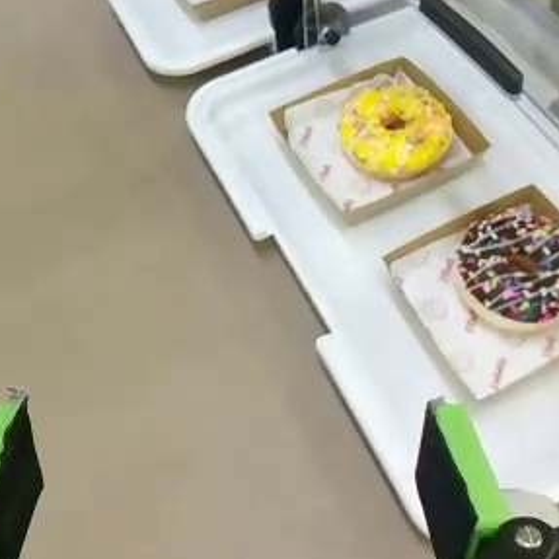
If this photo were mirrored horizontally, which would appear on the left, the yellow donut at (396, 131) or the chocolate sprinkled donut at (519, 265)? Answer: The chocolate sprinkled donut
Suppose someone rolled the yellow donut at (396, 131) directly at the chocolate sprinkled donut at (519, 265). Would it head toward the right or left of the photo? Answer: Right
